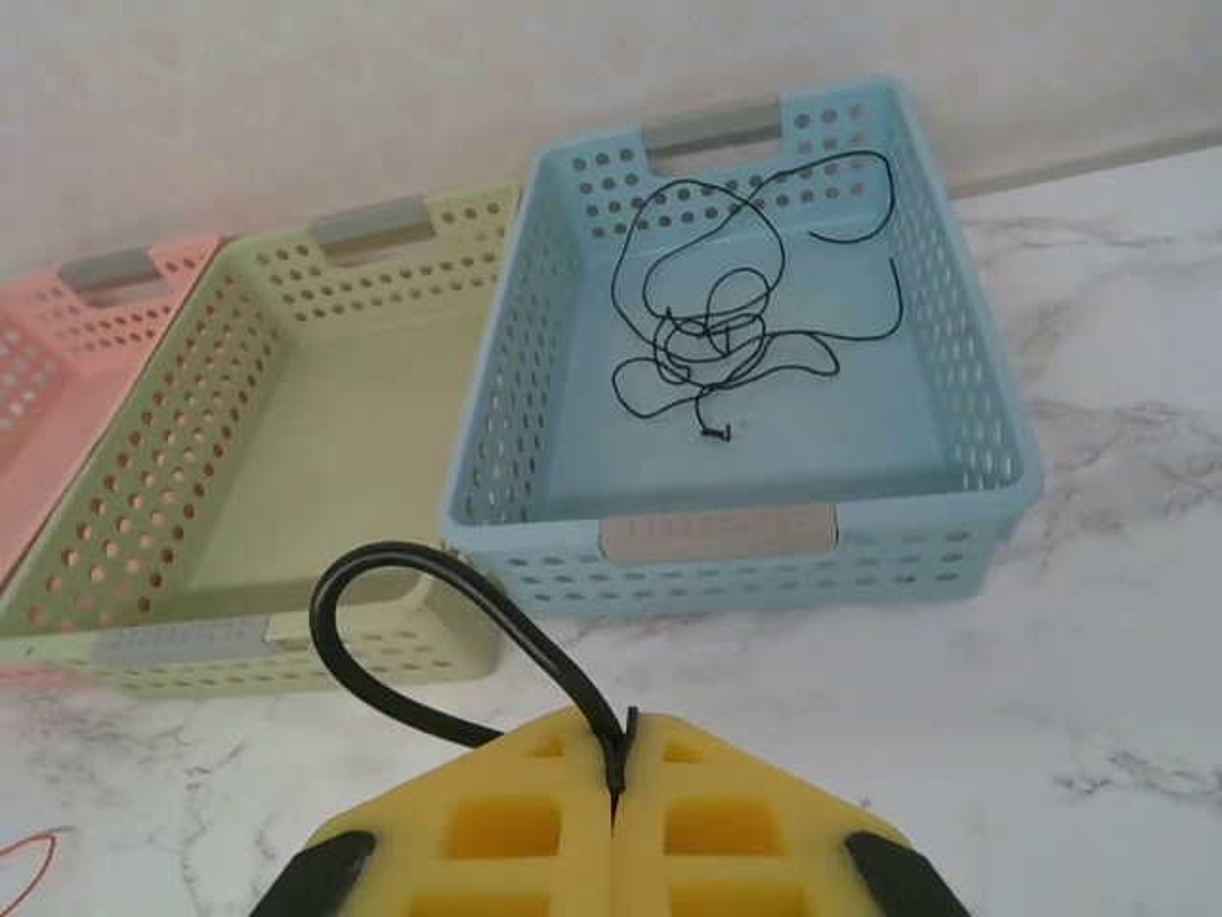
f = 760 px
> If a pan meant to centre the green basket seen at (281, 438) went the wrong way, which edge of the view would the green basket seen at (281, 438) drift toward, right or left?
Left.
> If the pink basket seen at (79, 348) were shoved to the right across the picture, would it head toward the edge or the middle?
The middle.
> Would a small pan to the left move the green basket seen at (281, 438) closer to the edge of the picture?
No.
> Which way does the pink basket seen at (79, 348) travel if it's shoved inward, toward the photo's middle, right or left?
Right.
